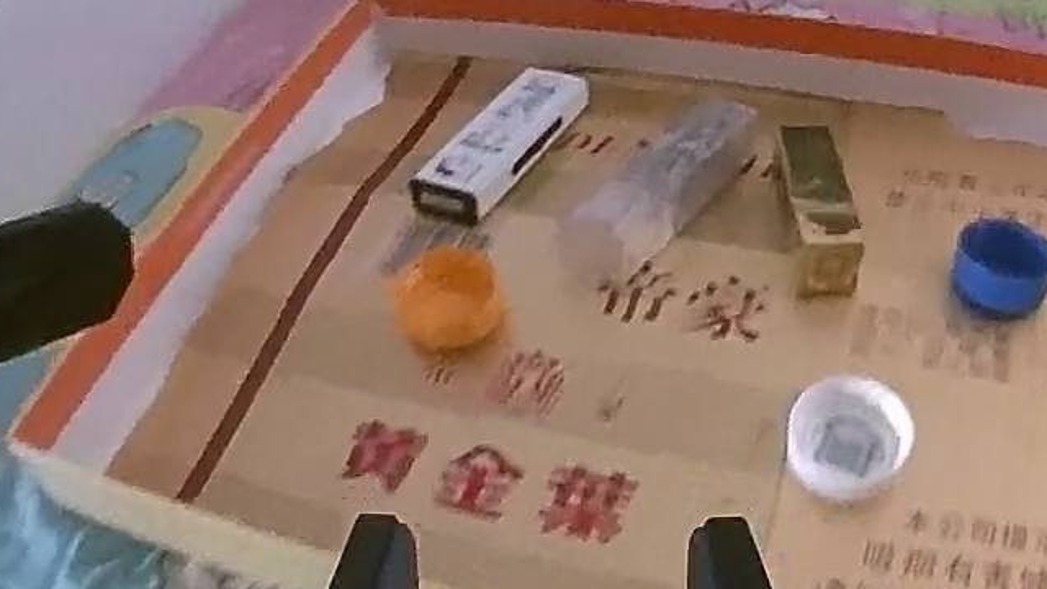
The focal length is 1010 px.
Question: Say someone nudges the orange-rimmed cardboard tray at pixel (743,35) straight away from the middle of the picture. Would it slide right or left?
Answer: Right.

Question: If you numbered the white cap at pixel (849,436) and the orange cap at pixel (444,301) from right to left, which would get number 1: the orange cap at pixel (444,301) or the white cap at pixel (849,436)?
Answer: The white cap.

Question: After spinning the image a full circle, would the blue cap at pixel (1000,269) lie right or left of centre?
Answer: Right.

